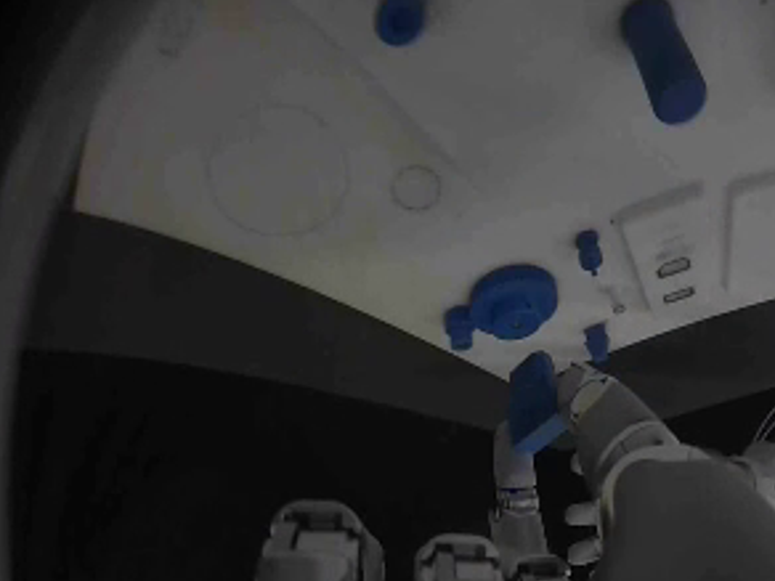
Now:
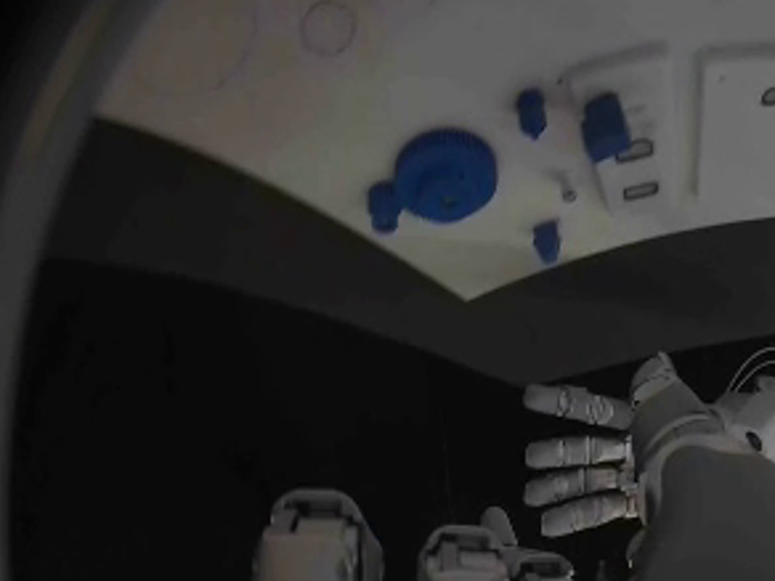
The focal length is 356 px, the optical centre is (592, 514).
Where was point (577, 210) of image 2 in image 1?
[624, 317]
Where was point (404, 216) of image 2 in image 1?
[477, 334]
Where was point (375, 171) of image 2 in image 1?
[452, 298]
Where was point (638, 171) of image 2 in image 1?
[676, 281]
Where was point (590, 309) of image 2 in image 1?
[632, 384]
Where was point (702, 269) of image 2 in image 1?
[732, 341]
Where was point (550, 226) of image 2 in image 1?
[599, 327]
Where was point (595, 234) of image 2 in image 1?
[639, 329]
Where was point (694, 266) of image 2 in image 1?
[725, 340]
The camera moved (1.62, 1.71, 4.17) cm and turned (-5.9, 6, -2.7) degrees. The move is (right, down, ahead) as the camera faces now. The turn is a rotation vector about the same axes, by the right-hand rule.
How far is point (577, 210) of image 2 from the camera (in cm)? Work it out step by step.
In image 1: (624, 317)
Lens distortion: too large to triangulate
Estimated depth ~ 23.1 cm
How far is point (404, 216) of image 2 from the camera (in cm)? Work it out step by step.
In image 1: (477, 334)
Lens distortion: too large to triangulate
Estimated depth ~ 18.5 cm
